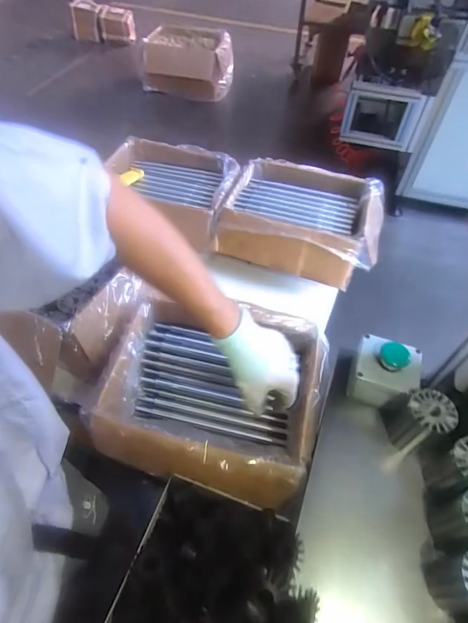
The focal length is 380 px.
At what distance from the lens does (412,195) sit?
216.7 cm

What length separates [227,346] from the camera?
0.419m

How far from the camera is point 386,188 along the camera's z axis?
7.229 ft

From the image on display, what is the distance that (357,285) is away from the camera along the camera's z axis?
184.8cm

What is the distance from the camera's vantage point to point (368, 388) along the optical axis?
1.650 feet

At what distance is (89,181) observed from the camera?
32.3 centimetres

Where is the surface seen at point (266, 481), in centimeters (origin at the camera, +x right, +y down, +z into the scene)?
(3.9, 20.6, 46.5)

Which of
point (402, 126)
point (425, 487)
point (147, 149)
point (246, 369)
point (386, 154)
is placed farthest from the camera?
point (386, 154)

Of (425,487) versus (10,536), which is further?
(425,487)

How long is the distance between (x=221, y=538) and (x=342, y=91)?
2.721 metres

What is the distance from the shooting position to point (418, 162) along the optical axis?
2031 millimetres

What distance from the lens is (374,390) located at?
1.648 ft

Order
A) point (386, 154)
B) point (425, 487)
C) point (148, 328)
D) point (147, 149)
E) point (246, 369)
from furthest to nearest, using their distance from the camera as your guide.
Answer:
point (386, 154) > point (147, 149) > point (148, 328) > point (425, 487) > point (246, 369)

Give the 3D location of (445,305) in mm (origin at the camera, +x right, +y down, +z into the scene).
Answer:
(948, -27, 1720)

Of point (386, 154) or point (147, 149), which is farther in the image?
point (386, 154)

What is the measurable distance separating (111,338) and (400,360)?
412 millimetres

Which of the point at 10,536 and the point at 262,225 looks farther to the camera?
the point at 262,225

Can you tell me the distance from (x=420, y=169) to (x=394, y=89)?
0.427m

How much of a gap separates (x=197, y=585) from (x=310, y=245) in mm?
556

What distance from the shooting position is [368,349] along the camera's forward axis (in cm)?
51.9

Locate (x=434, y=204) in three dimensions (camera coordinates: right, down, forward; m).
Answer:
(1.116, -0.596, 2.142)

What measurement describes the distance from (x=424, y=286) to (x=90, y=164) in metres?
1.746

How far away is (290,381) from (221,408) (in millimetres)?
184
